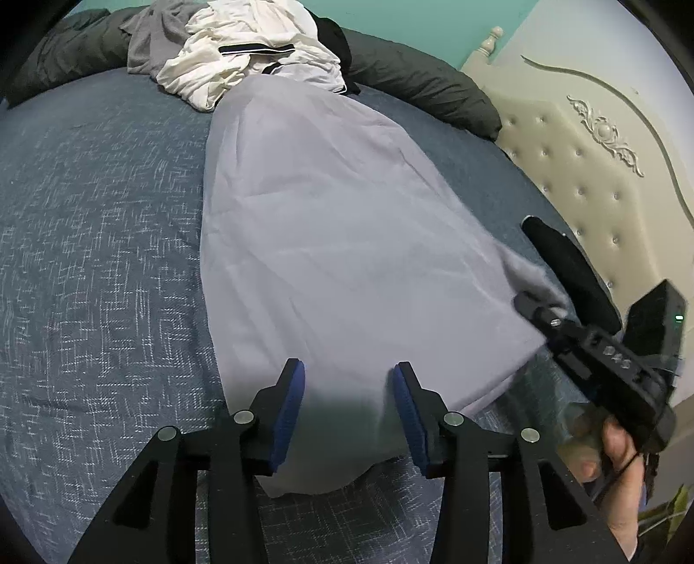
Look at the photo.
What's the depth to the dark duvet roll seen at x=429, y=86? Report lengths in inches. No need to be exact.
24 in.
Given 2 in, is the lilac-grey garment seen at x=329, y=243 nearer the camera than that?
No.
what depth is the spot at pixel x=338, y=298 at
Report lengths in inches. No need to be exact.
5 in.
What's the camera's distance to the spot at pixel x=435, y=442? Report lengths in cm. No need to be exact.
7 cm.
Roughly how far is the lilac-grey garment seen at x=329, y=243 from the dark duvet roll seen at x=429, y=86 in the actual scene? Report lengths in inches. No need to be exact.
32 in.
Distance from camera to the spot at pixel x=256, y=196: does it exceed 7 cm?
Yes.
